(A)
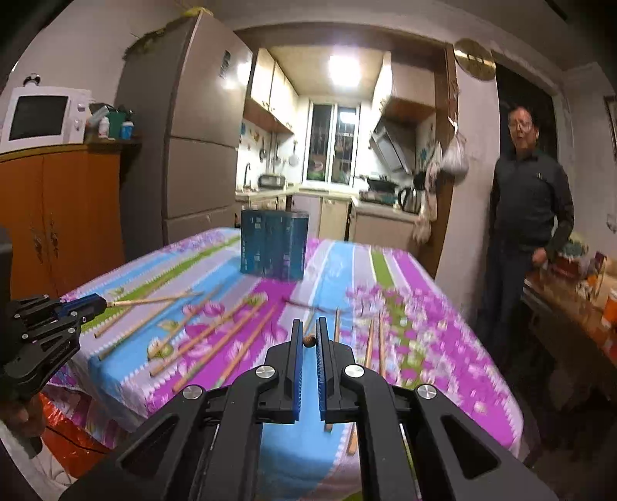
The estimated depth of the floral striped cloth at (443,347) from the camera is 30.1 cm.
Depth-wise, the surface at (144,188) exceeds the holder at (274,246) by 36.7 cm.
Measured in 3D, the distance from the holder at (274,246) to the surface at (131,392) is 37.0 cm.
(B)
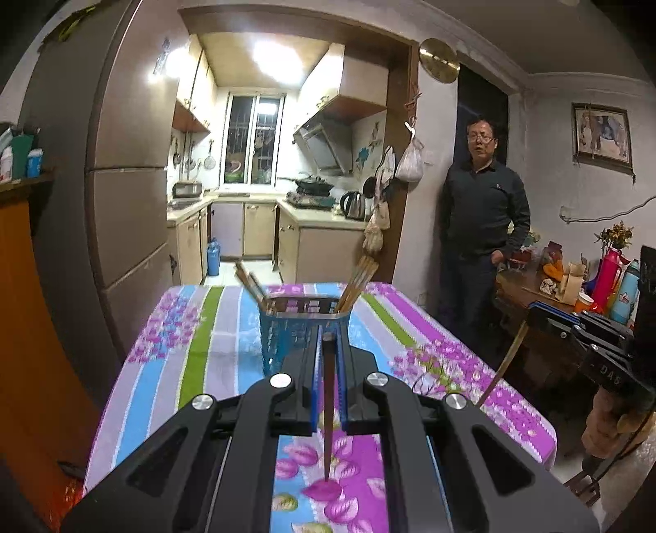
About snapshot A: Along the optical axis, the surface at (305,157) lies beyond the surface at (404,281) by 283.8 cm.
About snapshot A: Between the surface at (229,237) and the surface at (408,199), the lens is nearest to the surface at (229,237).
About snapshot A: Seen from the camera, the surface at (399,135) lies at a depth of 193.0 cm.
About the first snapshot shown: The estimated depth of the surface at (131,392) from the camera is 17.5 cm.
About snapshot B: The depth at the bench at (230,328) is 54.4 cm.
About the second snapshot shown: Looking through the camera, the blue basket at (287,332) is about 38.6 cm away.
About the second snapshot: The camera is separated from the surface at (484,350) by 131.1 cm.
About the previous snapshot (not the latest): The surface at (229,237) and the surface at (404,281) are 57.8 cm apart.
